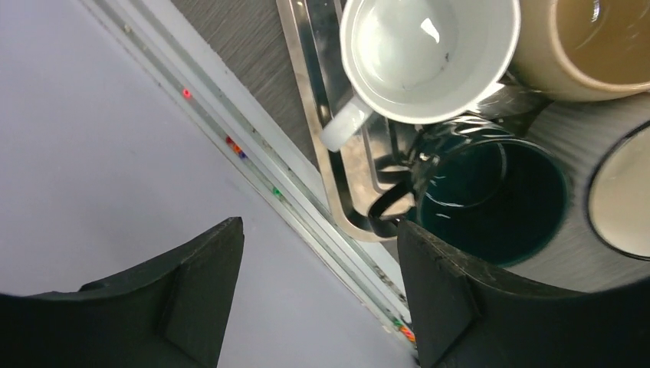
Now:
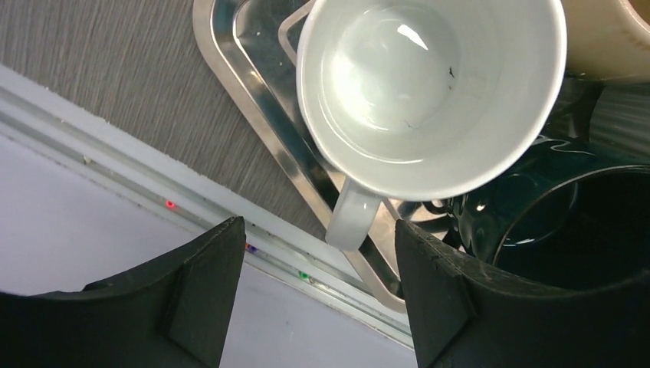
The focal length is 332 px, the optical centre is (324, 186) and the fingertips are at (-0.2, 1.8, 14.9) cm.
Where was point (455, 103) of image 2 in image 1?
[441, 80]
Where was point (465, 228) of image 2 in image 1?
[416, 180]
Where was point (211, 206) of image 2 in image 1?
[225, 103]
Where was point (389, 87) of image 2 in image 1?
[399, 53]
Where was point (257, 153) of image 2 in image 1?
[281, 69]
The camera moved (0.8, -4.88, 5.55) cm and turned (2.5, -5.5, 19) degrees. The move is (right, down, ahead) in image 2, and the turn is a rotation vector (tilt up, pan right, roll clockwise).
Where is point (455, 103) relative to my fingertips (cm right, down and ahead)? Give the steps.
Same point in image 1: (441, 80)
Lens distortion: small
Without the rotation = (441, 80) rotated by (-2.5, 5.5, -19) degrees = (435, 54)
Shift in y = 54 - 103 = -49 px
Pixels from centre = 54 - 186 = -132 px
Depth = (focal length * move down - pixels from centre * move ahead) / shift = (332 * (-4.88) - (-132) * 5.55) / (-49) = (-1620.16 - (-732.6)) / (-49) = -887.56 / (-49) = 18.1 cm
Right of the camera = (x - centre x) * depth / focal length = (455 - 324) * 18.1 / 332 = 7.1 cm
Down from the camera = (y - centre y) * depth / focal length = (103 - 186) * 18.1 / 332 = -4.5 cm
Offset = (right, down, depth) - fingertips = (7.1, -4.5, 18.1) - (-0.2, 1.8, 14.9) = (7.3, -6.3, 3.2) cm
Is that point where the fingertips would close? no
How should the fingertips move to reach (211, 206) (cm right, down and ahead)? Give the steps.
Same point in image 1: (225, 103)
Lens distortion: small
Without the rotation = (225, 103) rotated by (-2.5, 5.5, -19) degrees = (241, 150)
Shift in y = 150 - 206 = -56 px
Pixels from centre = 150 - 186 = -36 px
Depth = (focal length * move down - pixels from centre * move ahead) / shift = (332 * (-4.88) - (-36) * 5.55) / (-56) = (-1620.16 - (-199.8)) / (-56) = -1420.36 / (-56) = 25.4 cm
Right of the camera = (x - centre x) * depth / focal length = (211 - 324) * 25.4 / 332 = -8.6 cm
Down from the camera = (y - centre y) * depth / focal length = (206 - 186) * 25.4 / 332 = 1.5 cm
Offset = (right, down, depth) - fingertips = (-8.6, 1.5, 25.4) - (-0.2, 1.8, 14.9) = (-8.4, -0.3, 10.5) cm
Is that point where the fingertips would close? no
